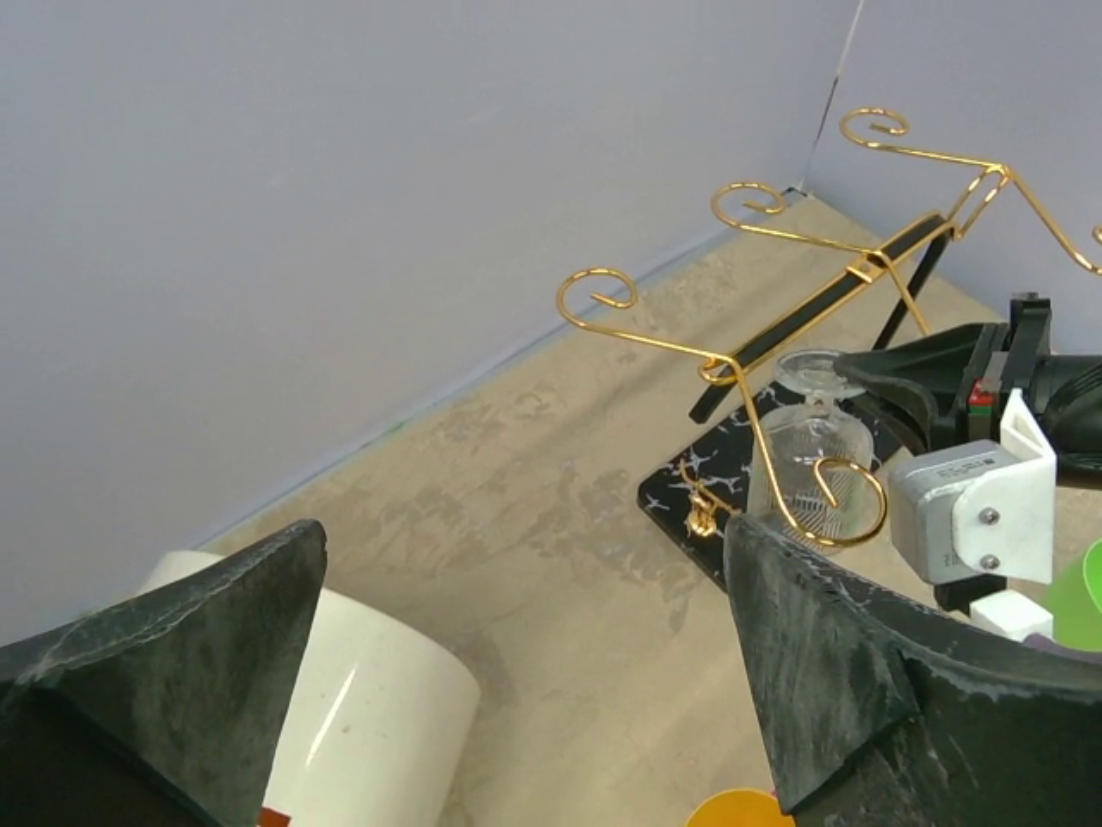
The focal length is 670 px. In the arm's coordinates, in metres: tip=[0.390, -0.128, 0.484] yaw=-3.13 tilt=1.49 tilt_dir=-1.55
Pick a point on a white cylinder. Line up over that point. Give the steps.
White cylinder: at (384, 702)
Going straight down, the gripper lands at: (560, 816)
Gap right in the picture ≈ -0.091 m
Gap up in the picture ≈ 0.027 m
Picture right, in the arm's axes = (cos(yaw), sin(yaw)) = (cos(-3.13), sin(-3.13)) = (-1.000, -0.012)
Picture up, in the arm's axes = (-sin(yaw), cos(yaw)) = (0.012, -1.000)
Move = gap right × picture right + gap up × picture up = -0.091 × (-1.000, -0.012) + 0.027 × (0.012, -1.000) = (0.091, -0.026) m
Target = tip + move = (0.390, -0.128) + (0.091, -0.026) = (0.481, -0.154) m
Distance to move = √(0.091² + (-0.026)²) = 0.095 m
Lined up to begin with (within 0.02 m)? 0.095 ≥ 0.02, so no
